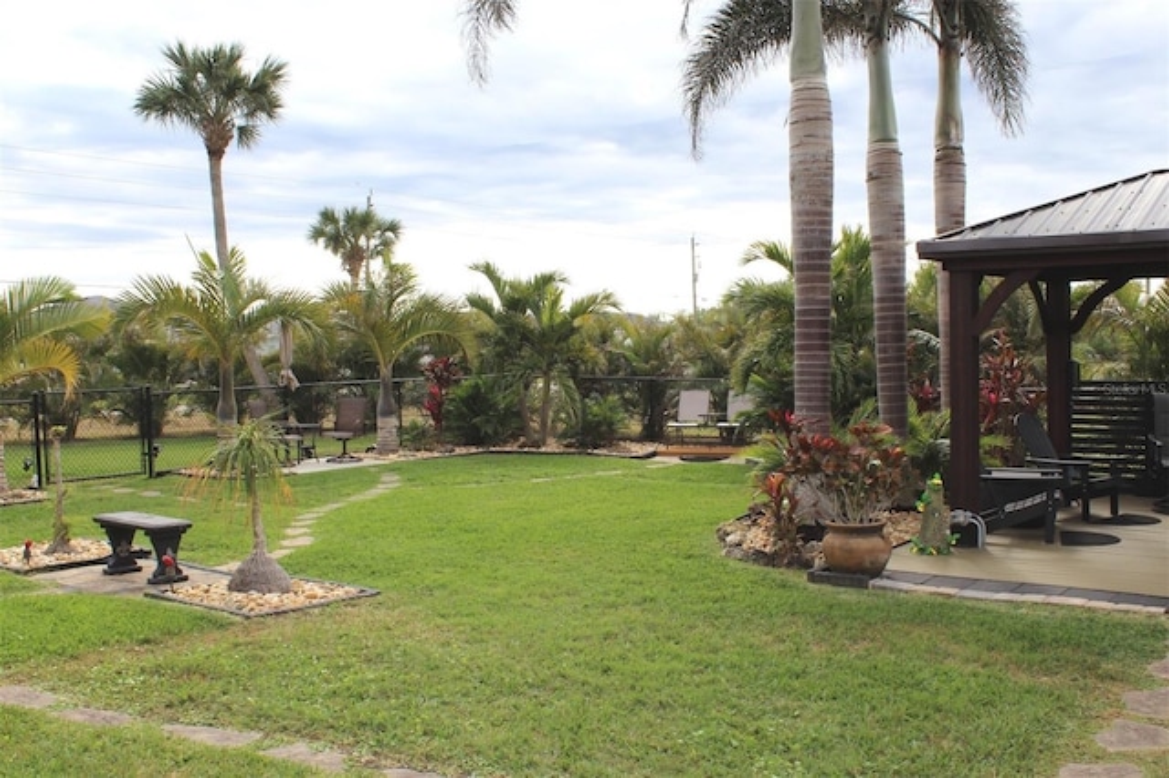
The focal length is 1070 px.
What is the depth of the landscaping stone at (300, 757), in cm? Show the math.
Opposite edges: (268, 748), (345, 768)
True size ≈ 32.3 cm
Apparent size = √((345 - 268)² + (768 - 748)²) = 80 px
Depth = focal length · true size / apparent size = 1070 · 32.3 / 80 = 432.0 cm
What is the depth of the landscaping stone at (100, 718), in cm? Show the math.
Opposite edges: (59, 712), (132, 722)
True size ≈ 33.8 cm
Apparent size = √((132 - 59)² + (722 - 712)²) = 74 px
Depth = focal length · true size / apparent size = 1070 · 33.8 / 74 = 488.7 cm
